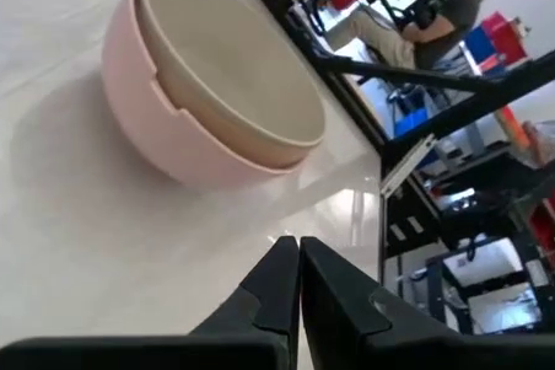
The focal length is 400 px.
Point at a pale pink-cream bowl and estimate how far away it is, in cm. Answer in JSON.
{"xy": [154, 97], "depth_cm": 22.9}
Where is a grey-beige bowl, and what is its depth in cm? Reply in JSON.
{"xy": [232, 73], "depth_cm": 36.6}
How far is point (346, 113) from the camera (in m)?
0.826
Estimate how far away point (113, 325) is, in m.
0.248
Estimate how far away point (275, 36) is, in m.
0.360
